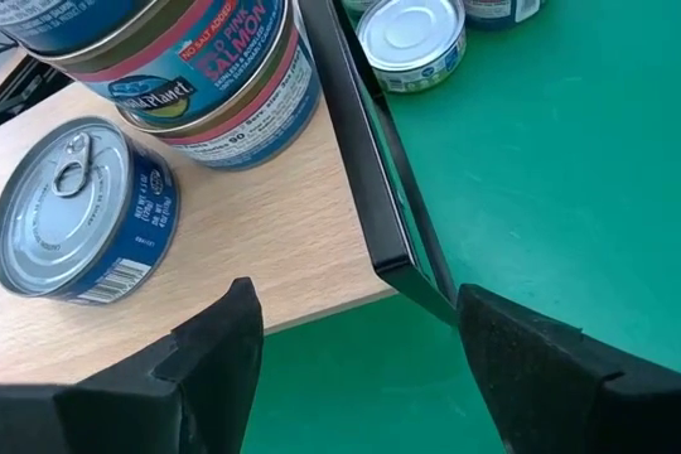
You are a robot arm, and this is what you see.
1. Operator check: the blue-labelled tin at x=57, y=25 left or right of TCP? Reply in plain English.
To center on the blue-labelled tin at x=57, y=25, the arm must translate left.
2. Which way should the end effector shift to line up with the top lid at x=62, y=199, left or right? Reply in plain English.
The top lid at x=62, y=199 is positioned to the gripper's left.
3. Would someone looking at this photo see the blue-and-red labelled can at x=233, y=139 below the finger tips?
No.
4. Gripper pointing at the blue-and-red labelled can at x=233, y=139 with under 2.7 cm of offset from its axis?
no
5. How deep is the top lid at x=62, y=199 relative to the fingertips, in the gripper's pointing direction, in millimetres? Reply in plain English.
Counting only the direction the gripper points, the top lid at x=62, y=199 is ahead of the jaw tips by 82 mm.
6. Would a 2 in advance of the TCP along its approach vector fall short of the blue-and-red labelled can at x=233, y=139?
yes
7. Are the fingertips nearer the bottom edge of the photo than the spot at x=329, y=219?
Yes.
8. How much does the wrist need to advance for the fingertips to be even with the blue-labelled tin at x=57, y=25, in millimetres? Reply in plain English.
The approach-axis offset between the TCP and the blue-labelled tin at x=57, y=25 is 21 mm.
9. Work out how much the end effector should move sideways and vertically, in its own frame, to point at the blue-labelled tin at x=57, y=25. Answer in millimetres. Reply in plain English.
The alignment correction needed for the blue-labelled tin at x=57, y=25 in gripper coordinates is 79 mm left and 68 mm up.
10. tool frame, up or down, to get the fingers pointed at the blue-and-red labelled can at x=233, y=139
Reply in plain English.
In gripper coordinates, the vertical direction toward the blue-and-red labelled can at x=233, y=139 is up.
